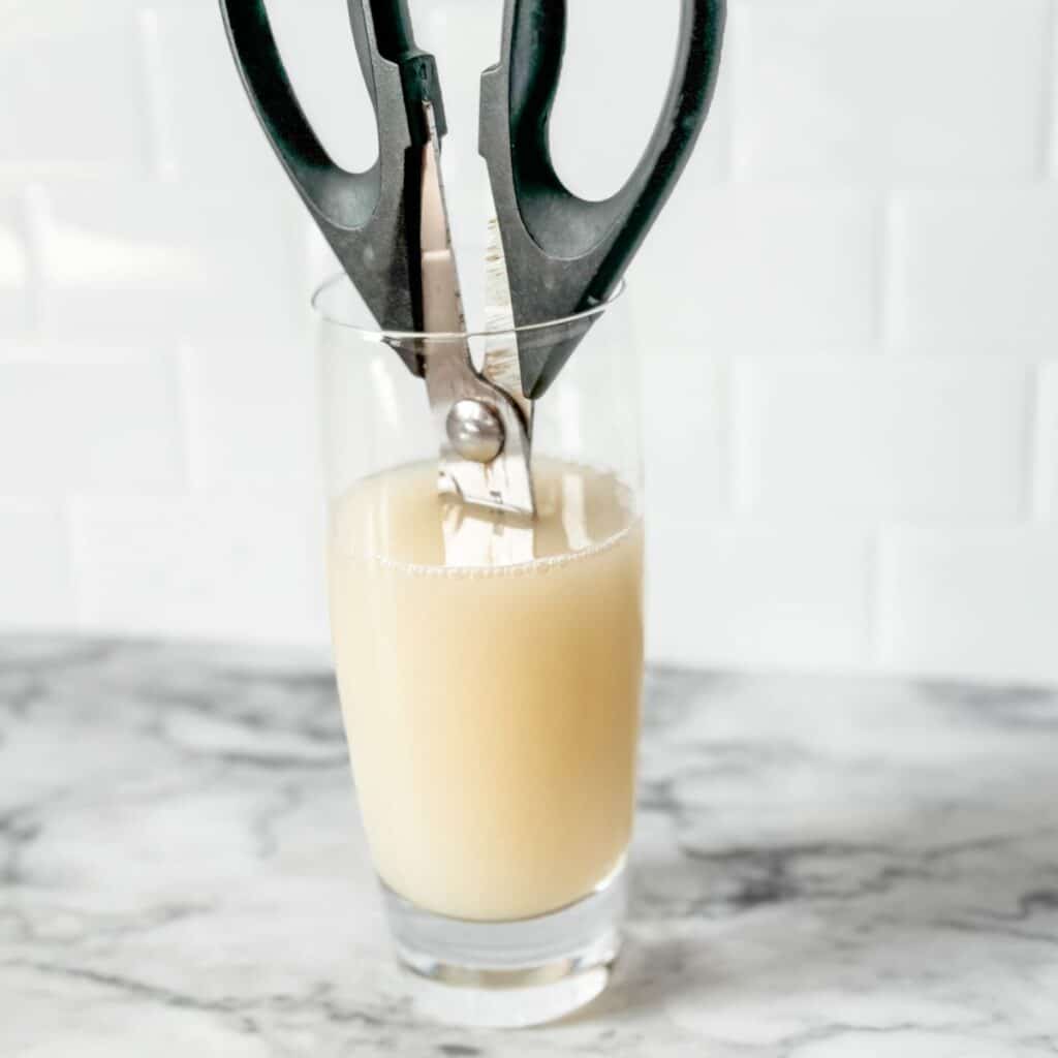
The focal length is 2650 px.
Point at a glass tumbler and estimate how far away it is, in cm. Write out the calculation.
Pixel: (488, 667)
Edge pixels: (467, 340), (515, 1022)
Size in the image = √((515 - 467)² + (1022 - 340)²) = 684 px
True size ≈ 14.5 cm
Distance = focal length × true size / size in the image = 2650 × 14.5 / 684 = 56.2 cm
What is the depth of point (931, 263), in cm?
66.3
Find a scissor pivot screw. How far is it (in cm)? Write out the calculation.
Pixel: (475, 431)
Edge pixels: (457, 400), (492, 459)
Size in the image = √((492 - 457)² + (459 - 400)²) = 69 px
True size ≈ 1.4 cm
Distance = focal length × true size / size in the image = 2650 × 1.4 / 69 = 53.8 cm
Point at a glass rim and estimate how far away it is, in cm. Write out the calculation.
Pixel: (448, 336)
Edge pixels: (318, 316), (611, 307)
Size in the image = √((611 - 318)² + (316 - 307)²) = 293 px
True size ≈ 6.0 cm
Distance = focal length × true size / size in the image = 2650 × 6.0 / 293 = 54.3 cm
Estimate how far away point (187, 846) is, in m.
0.653
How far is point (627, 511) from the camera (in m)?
0.564
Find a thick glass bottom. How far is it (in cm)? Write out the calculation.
Pixel: (510, 960)
Edge pixels: (406, 970), (618, 946)
Size in the image = √((618 - 406)² + (970 - 946)²) = 213 px
True size ≈ 4.7 cm
Distance = focal length × true size / size in the image = 2650 × 4.7 / 213 = 58.5 cm
